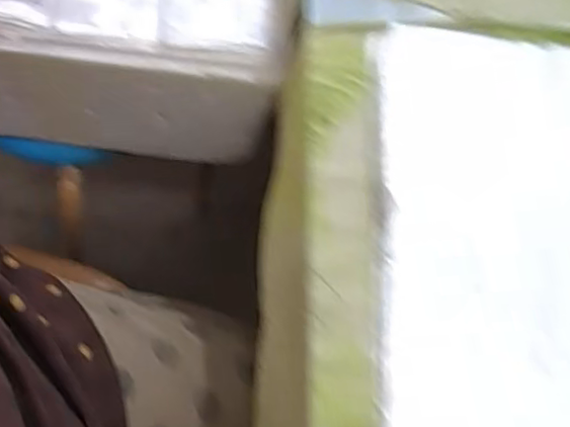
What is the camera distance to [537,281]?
1.365ft

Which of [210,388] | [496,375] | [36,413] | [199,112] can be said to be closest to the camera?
[36,413]

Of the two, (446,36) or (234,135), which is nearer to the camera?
(446,36)

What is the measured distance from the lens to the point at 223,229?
1092 mm

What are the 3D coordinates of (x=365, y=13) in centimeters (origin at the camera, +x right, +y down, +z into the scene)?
(5.6, -14.9, 48.5)

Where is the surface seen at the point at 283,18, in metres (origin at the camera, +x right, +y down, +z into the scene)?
(-0.003, -0.161, 0.524)

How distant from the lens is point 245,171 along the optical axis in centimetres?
106.6

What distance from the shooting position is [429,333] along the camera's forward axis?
392mm

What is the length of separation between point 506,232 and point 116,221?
0.78 meters

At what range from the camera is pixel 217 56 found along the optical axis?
507 millimetres

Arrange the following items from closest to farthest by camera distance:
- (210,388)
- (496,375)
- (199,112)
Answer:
(496,375)
(210,388)
(199,112)

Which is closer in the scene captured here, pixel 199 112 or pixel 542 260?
pixel 542 260

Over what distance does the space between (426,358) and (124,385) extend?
0.609 ft

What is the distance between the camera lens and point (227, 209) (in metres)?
1.08

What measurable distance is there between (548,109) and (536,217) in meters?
0.08

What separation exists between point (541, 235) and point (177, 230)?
74.2 centimetres

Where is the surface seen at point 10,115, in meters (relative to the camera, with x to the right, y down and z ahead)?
(-0.262, -0.093, 0.561)

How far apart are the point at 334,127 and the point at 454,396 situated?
17.3cm

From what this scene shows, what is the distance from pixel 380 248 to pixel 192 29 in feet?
0.76

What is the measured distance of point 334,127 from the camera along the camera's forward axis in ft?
1.46

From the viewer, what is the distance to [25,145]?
2.022ft

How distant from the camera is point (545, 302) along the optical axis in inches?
16.22

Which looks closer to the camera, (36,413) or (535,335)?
(36,413)
